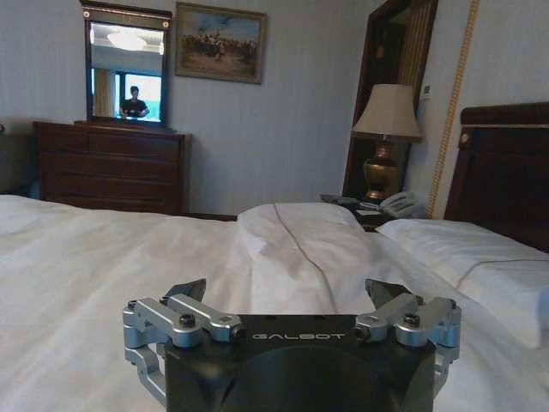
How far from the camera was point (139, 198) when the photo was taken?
2808mm

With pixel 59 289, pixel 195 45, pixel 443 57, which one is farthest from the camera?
pixel 195 45

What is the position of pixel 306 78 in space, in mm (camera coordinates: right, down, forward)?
(343, -1228, 3188)

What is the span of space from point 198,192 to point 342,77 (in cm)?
179.2

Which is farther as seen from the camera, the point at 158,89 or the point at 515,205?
the point at 158,89

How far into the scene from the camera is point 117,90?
3.008m

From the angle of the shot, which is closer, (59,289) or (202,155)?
(59,289)

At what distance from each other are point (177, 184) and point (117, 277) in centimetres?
208.9

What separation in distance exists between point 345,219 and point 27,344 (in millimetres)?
1049

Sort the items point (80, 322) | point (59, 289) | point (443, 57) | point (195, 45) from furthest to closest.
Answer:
point (195, 45) → point (443, 57) → point (59, 289) → point (80, 322)

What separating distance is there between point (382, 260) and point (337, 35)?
9.396 feet

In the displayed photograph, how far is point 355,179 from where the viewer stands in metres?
3.315

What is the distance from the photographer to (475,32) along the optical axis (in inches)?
66.48

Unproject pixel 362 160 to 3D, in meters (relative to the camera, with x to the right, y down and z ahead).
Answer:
(0.893, -0.462, 3.265)

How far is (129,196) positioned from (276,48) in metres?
1.880

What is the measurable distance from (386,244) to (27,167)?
2972 mm

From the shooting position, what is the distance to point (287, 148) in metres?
3.327

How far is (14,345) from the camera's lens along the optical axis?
0.549 meters

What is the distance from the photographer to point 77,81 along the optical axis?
9.705 ft

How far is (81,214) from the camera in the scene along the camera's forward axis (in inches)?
48.85

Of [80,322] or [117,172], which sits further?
[117,172]

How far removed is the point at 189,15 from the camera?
2947 millimetres

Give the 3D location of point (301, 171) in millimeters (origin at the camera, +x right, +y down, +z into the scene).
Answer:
(312, -367, 3394)
